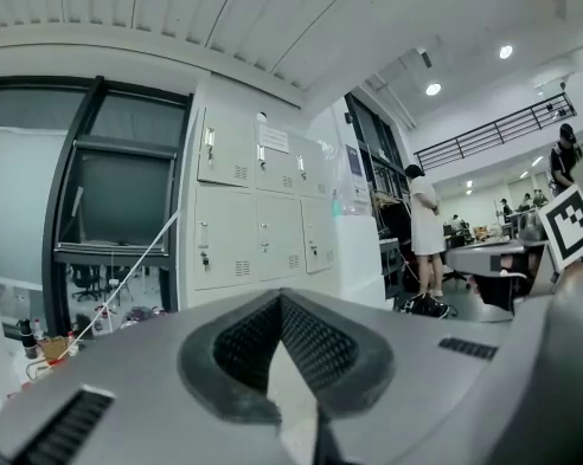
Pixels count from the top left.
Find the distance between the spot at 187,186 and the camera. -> 698 mm
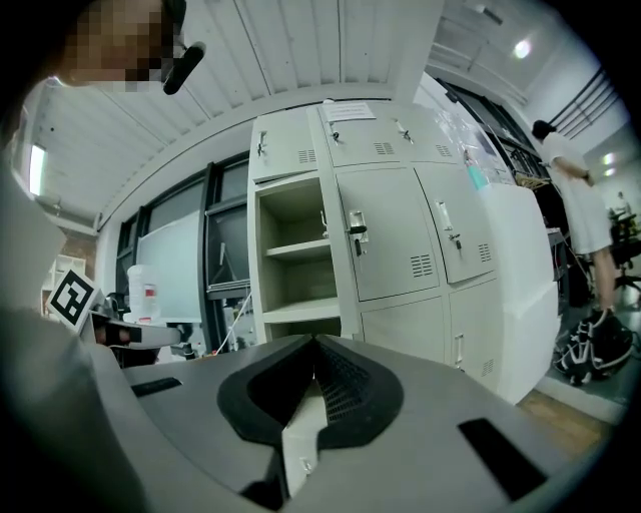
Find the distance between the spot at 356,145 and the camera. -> 481 mm
